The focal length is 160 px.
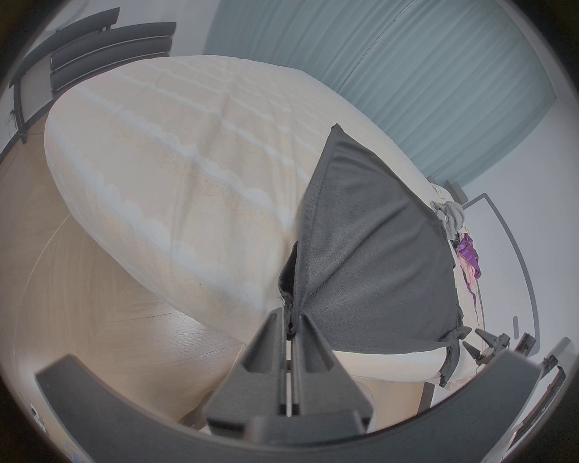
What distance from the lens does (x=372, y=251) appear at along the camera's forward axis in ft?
0.610

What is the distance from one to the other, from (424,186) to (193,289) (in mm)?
1167

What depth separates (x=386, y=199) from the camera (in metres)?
0.270

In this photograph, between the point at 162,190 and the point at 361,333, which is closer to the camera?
the point at 162,190

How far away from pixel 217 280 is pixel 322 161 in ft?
0.682

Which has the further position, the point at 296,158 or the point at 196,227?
the point at 296,158

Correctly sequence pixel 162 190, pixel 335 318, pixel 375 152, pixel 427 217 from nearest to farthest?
1. pixel 162 190
2. pixel 335 318
3. pixel 427 217
4. pixel 375 152

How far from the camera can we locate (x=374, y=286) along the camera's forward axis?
0.161 metres

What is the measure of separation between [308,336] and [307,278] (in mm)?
59

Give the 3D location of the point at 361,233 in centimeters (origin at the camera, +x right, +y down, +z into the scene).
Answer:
(8.8, 0.2, 18.4)

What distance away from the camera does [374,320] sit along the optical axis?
14.3 centimetres

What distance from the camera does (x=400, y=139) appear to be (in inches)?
48.29

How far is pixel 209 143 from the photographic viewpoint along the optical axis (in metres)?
0.142

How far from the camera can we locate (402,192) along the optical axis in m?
0.343

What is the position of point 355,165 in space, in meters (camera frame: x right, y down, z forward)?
(0.124, -0.123, 0.273)

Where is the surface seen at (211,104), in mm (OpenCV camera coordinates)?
(-110, -179, 171)

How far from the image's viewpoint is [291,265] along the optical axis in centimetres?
12.5

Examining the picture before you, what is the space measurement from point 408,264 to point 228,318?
0.263m

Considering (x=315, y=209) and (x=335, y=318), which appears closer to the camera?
(x=335, y=318)

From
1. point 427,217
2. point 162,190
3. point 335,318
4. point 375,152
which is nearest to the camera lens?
point 162,190

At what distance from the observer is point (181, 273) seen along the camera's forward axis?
0.097 m

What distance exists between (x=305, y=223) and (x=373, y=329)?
13.4 centimetres

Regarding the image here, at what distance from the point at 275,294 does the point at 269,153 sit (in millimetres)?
154
